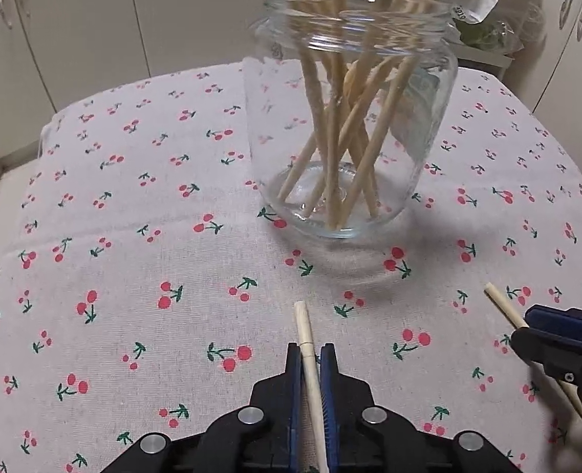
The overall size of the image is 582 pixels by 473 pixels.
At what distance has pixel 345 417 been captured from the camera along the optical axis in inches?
3.00

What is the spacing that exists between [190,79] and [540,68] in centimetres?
97.5

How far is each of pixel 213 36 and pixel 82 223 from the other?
33.69 inches

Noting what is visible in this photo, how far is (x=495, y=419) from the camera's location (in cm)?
10.4

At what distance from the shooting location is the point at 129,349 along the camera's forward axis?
0.123 meters

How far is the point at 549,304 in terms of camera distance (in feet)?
0.451

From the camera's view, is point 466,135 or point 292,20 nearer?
point 292,20

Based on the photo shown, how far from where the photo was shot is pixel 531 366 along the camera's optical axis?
11.7 cm

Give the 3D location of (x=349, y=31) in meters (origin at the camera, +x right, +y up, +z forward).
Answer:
(0.016, 0.061, 0.078)

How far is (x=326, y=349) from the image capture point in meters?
0.116

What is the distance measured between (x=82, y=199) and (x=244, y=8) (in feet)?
2.721

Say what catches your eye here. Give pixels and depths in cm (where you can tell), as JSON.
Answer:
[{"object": "clear glass jar", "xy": [349, 146]}, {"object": "cherry-print tablecloth", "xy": [113, 259], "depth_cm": 15.1}]

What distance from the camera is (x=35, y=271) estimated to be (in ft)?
0.471

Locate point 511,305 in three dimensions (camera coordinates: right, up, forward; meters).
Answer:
(0.117, -0.033, 0.135)

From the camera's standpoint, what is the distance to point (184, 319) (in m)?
0.133

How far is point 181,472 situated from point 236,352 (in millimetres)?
70

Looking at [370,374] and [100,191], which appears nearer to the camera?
[370,374]

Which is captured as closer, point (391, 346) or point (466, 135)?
point (391, 346)
